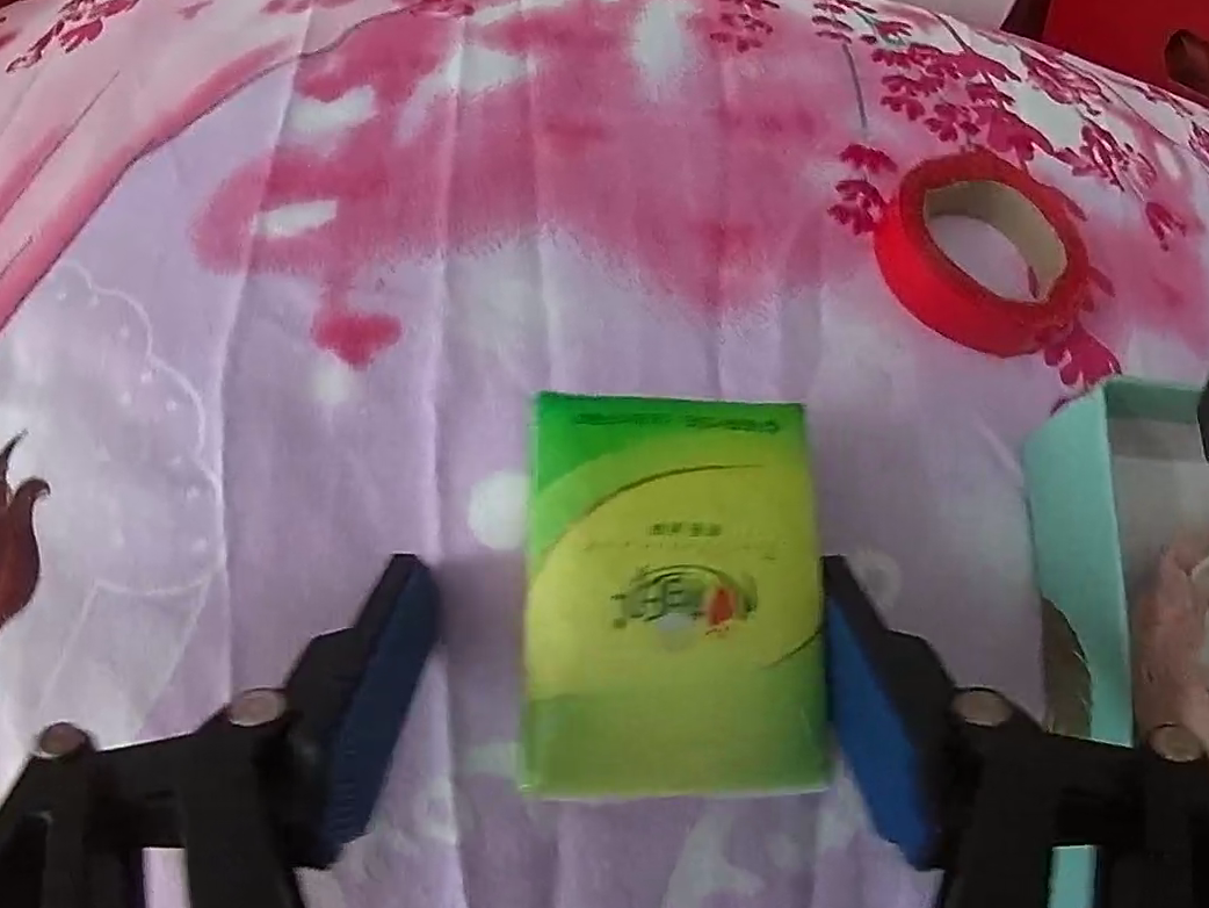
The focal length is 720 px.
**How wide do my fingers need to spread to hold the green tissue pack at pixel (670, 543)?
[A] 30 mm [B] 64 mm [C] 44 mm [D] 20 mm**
C

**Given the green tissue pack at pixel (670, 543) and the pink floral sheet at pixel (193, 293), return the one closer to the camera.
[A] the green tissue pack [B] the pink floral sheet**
A

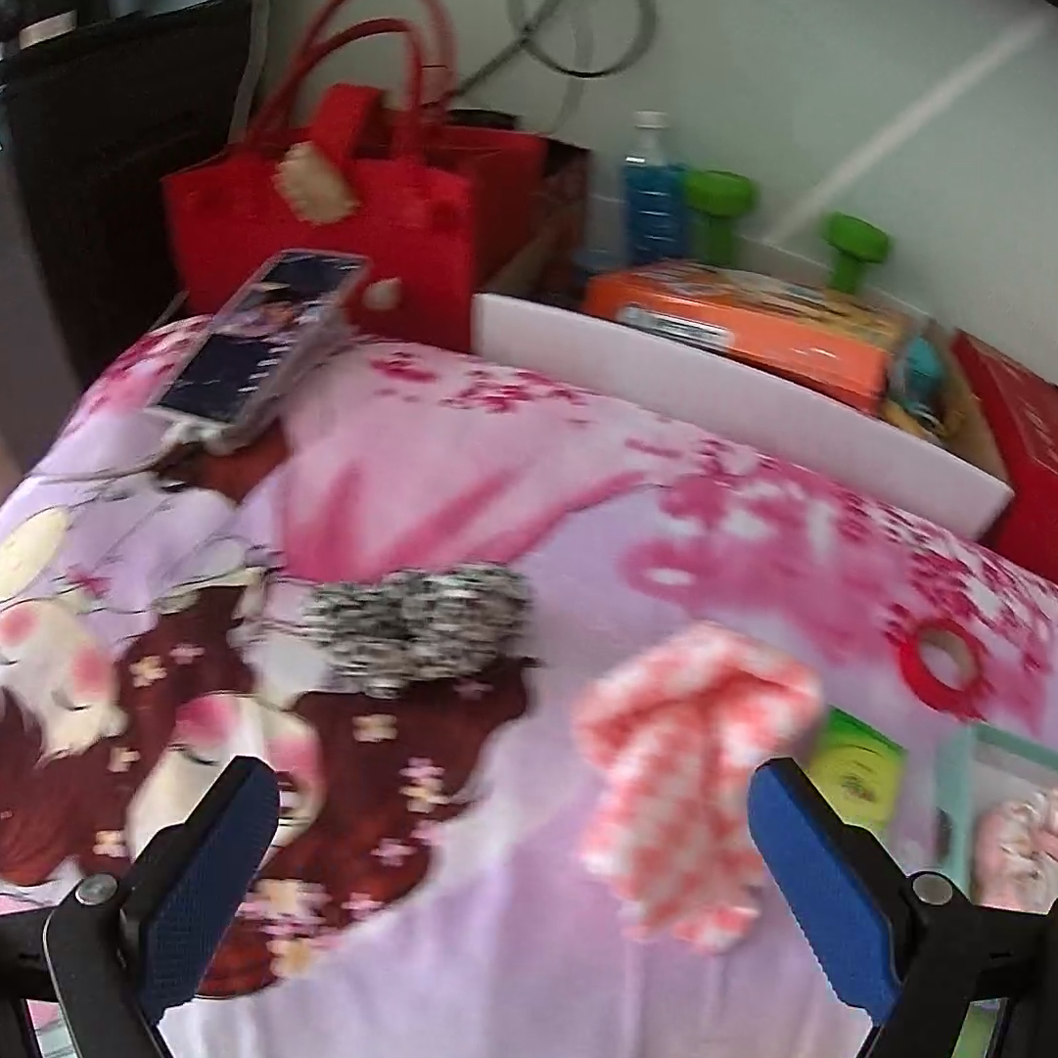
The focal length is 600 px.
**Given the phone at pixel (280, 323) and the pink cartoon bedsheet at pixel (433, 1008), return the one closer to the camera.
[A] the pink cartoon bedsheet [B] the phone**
A

